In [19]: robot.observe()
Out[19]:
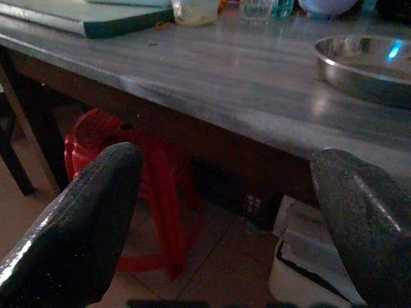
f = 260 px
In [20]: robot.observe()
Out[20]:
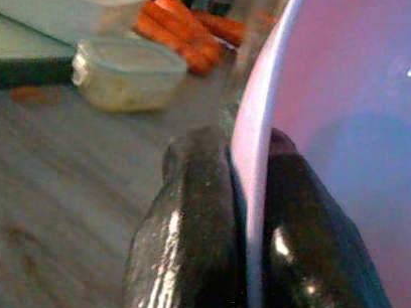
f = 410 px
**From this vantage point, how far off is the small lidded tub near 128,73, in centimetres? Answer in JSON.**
{"value_cm": 30.2}

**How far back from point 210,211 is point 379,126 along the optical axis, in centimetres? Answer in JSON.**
{"value_cm": 7.5}

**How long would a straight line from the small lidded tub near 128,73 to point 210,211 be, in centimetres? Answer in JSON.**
{"value_cm": 25.7}

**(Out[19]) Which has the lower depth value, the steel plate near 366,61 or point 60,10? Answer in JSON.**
{"value": "steel plate near 366,61"}

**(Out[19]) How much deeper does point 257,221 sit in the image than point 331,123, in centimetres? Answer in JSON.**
{"value_cm": 80.0}

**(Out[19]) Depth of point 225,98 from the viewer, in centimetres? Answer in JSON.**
{"value_cm": 21.9}

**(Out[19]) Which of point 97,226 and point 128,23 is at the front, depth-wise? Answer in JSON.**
{"value": "point 97,226"}

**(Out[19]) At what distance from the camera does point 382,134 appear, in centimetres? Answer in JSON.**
{"value_cm": 17.9}

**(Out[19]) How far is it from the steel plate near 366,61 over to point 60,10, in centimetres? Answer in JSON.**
{"value_cm": 45.8}

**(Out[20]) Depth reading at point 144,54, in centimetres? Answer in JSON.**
{"value_cm": 32.9}

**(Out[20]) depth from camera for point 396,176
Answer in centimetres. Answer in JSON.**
{"value_cm": 13.9}

